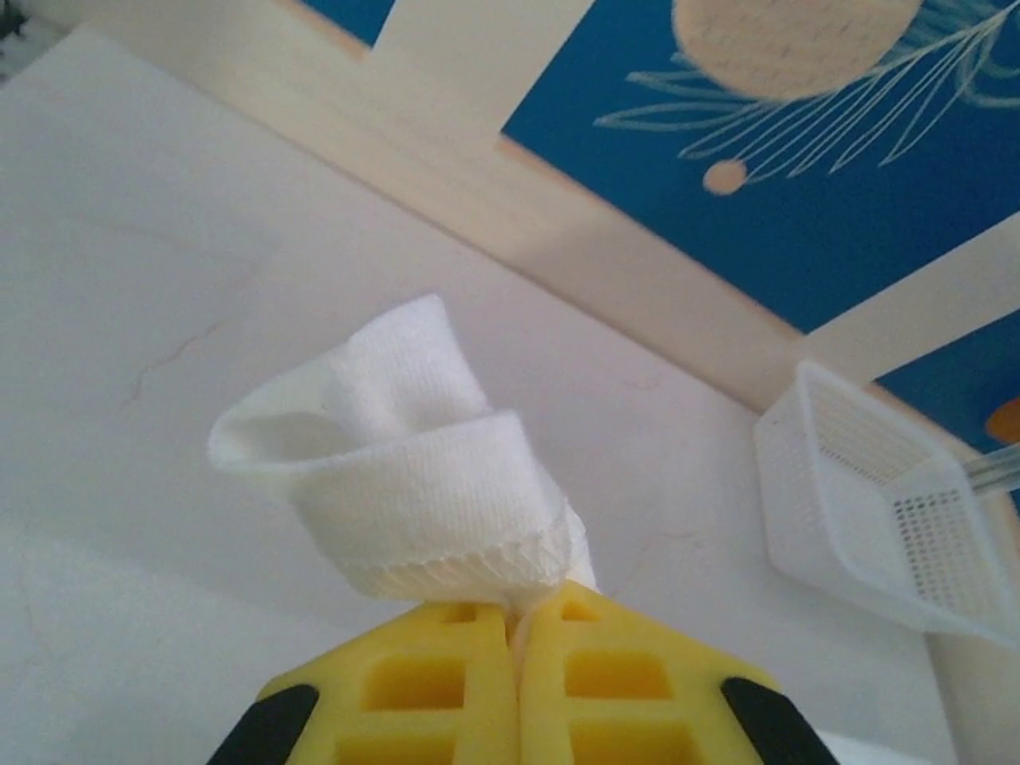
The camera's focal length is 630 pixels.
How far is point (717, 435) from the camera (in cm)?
74.0
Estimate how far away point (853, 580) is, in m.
0.62
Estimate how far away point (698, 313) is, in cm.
69.6
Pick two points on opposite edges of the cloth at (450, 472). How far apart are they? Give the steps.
Actual span ≈ 3.1 cm
Endpoints: (322, 550), (523, 429)
Span in pixels = sqrt((523 - 322)^2 + (550 - 429)^2) = 235 px
